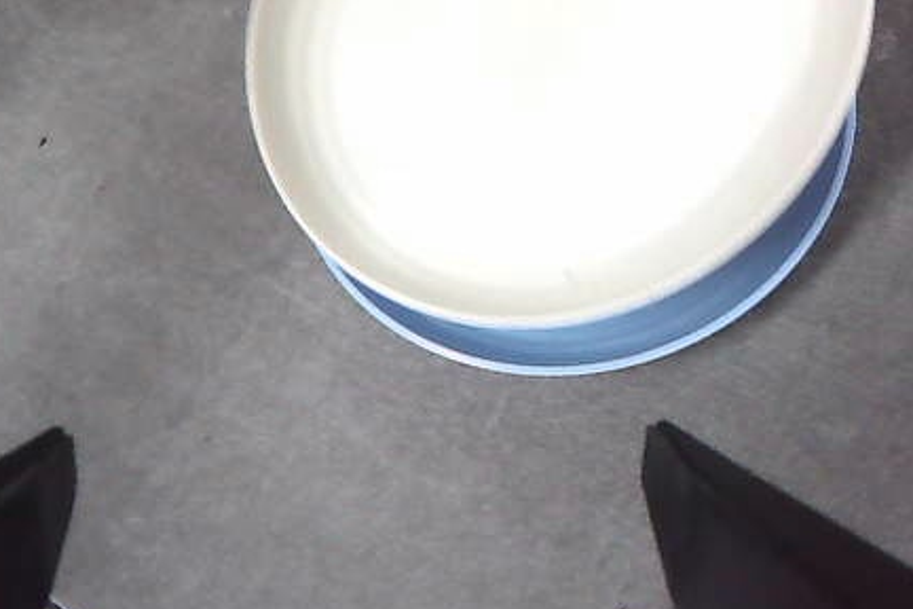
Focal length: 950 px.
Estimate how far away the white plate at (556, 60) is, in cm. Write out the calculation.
Real size: about 19.9 cm
Opposite edges: (250, 24), (869, 24)
Size in the image = 869 - 250 = 619 px
Depth = focal length * real size / size in the image = 950 * 19.9 / 619 = 30.5 cm
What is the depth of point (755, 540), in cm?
9.3
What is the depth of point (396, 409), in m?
0.348
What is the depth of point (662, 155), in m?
0.309
